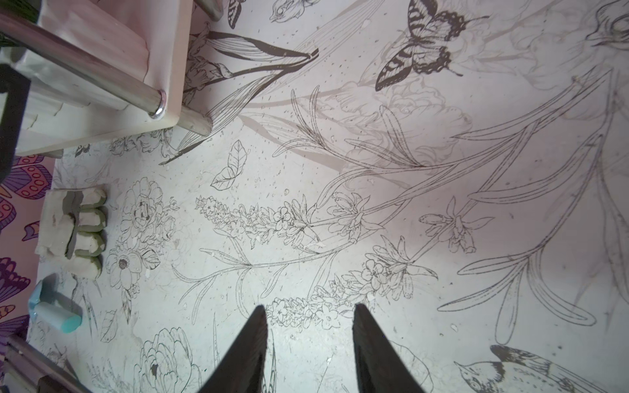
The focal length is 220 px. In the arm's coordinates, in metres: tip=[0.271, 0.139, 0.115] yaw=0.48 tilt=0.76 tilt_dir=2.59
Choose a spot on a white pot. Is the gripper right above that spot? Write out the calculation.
White pot: pixel (75, 19)
Going straight down, the gripper lands at: (364, 276)
Gap right in the image ≈ -0.225 m
Gap up in the image ≈ 0.213 m
Image right, in the arm's axes = (cos(yaw), sin(yaw)) = (cos(0.48), sin(0.48)) = (0.887, 0.462)
Image up, in the arm's axes = (-sin(yaw), cos(yaw)) = (-0.462, 0.887)
Move = gap right × image right + gap up × image up = -0.225 × (0.887, 0.462) + 0.213 × (-0.462, 0.887) = (-0.298, 0.085) m
New position = tip + move = (0.271, 0.139) + (-0.298, 0.085) = (-0.027, 0.224) m
Length of the move = √((-0.298)² + 0.085²) = 0.310 m
Lined up (within 0.02 m)? 0.310 ≥ 0.02, so no
